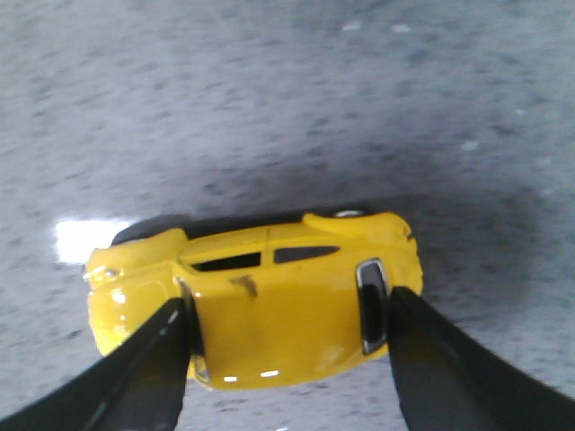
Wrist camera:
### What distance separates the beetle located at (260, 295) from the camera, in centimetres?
10.9 centimetres

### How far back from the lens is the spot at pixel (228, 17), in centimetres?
13.6 centimetres

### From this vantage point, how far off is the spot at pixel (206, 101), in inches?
5.5 inches

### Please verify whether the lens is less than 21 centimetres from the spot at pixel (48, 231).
yes

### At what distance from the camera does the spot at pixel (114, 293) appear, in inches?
4.7 inches

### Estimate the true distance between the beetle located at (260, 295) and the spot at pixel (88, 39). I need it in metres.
0.094 metres

